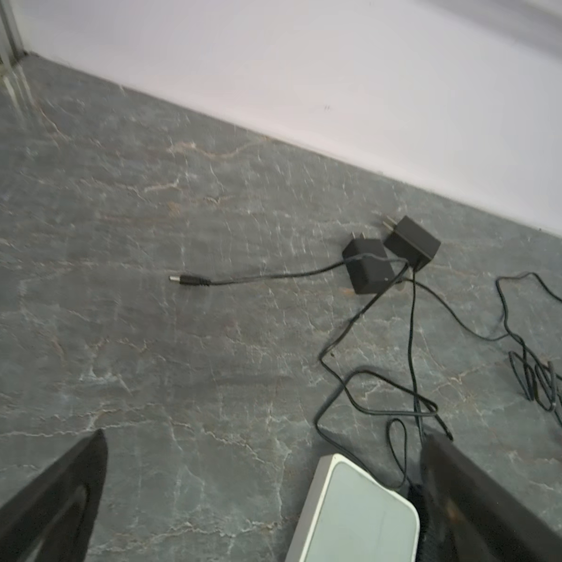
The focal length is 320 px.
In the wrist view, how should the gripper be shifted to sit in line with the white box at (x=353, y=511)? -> 6.6cm to the right, 13.2cm down
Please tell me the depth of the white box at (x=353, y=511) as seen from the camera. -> About 20.5cm
